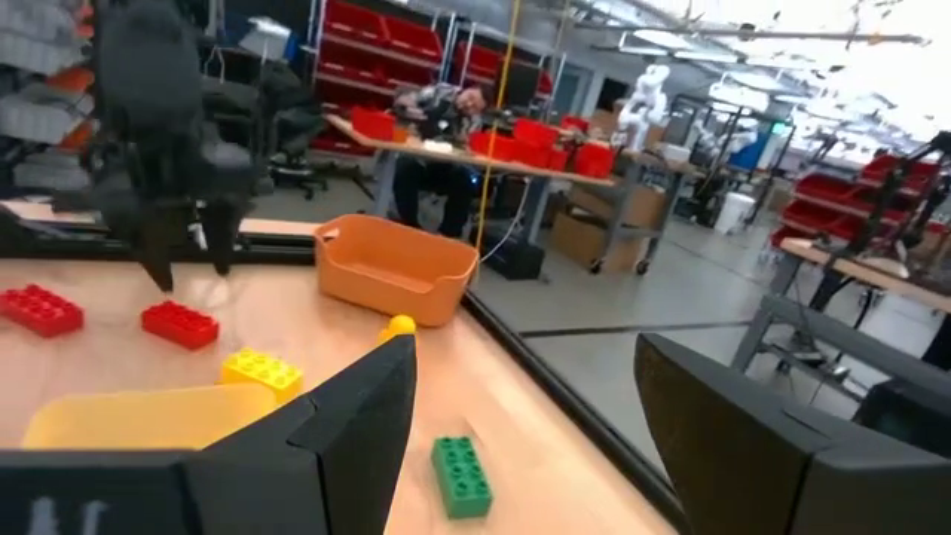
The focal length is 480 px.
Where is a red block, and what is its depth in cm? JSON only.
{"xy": [173, 321], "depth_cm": 44.7}
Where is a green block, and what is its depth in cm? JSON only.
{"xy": [461, 476], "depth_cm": 36.0}
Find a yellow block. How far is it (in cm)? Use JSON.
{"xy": [253, 366], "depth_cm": 41.1}
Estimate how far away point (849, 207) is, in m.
4.65
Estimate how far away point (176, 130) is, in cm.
35.7
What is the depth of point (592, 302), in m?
3.14
